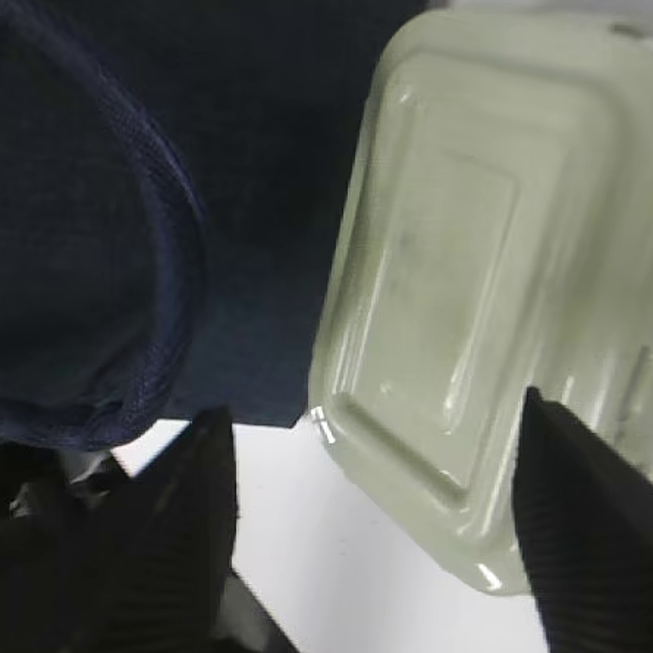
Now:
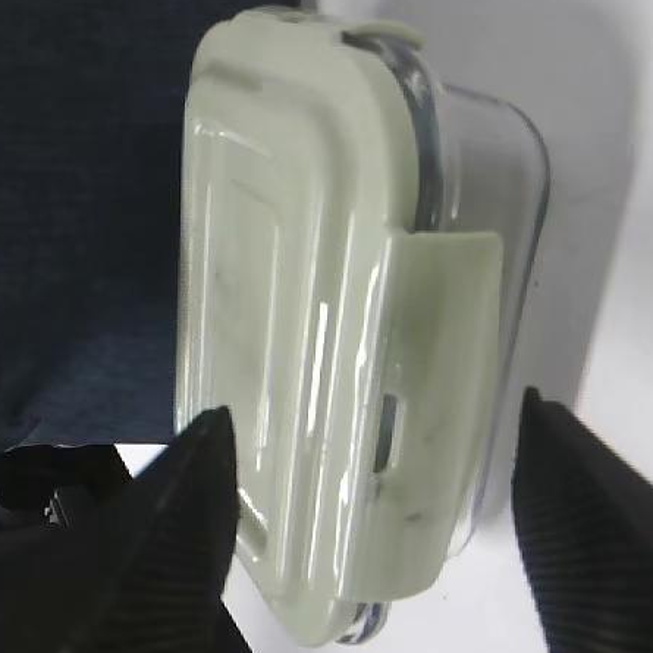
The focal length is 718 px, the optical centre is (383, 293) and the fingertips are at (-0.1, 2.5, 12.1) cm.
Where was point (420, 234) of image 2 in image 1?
out of view
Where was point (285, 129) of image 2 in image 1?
[542, 102]
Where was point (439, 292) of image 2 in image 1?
out of view
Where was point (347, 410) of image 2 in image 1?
[596, 361]
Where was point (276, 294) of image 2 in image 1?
[505, 254]
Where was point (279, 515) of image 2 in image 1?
[488, 469]
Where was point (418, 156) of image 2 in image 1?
out of view
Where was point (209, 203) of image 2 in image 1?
[405, 171]
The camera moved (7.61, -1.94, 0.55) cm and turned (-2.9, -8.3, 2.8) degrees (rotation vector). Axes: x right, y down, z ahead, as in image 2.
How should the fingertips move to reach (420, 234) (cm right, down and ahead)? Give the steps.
Match in image 1: out of view, so can't triangulate
Depth by eye: about 12.9 cm
Right of the camera = (x - centre x) * depth / focal length = (420 - 383) * 12.9 / 718 = 0.7 cm
Down from the camera = (y - centre y) * depth / focal length = (234 - 293) * 12.9 / 718 = -1.1 cm
From the fingertips = (right, down, depth) - fingertips = (0.7, -1.1, 12.9) - (-0.1, 2.5, 12.1) = (0.8, -3.6, 0.8) cm
Between the fingers? no
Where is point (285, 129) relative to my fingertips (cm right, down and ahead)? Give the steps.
Match in image 1: (542, 102)
Lens distortion: small
Without the rotation = (542, 102) rotated by (2.9, 8.3, -2.8) degrees = (648, 42)
Disparity in x = 648 - 285 = 363 px
Pixels from centre = 648 - 383 = 265 px
Depth = (focal length * move right - pixels from centre * move ahead) / disparity = (718 * 7.61 - 265 * 0.55) / 363 = (5463.98 - 145.75) / 363 = 5318.23 / 363 = 14.7 cm
Right of the camera = (x - centre x) * depth / focal length = (285 - 383) * 14.7 / 718 = -2.0 cm
Down from the camera = (y - centre y) * depth / focal length = (129 - 293) * 14.7 / 718 = -3.4 cm
From the fingertips = (right, down, depth) - fingertips = (-2.0, -3.4, 14.7) - (-0.1, 2.5, 12.1) = (-1.9, -5.9, 2.6) cm
Between the fingers? no
